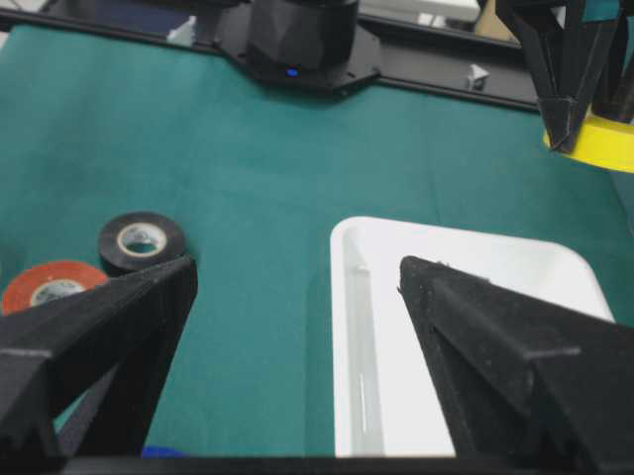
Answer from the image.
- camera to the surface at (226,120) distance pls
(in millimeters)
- I'd estimate 640mm.
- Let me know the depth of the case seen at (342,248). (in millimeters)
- Maybe 484mm.
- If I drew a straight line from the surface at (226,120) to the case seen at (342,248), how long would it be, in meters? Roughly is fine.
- That's roughly 0.23m.
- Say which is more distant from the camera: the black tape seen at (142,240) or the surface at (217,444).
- The black tape seen at (142,240), I'd say.
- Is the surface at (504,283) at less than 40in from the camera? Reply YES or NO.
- YES
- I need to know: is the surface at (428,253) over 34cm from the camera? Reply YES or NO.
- YES
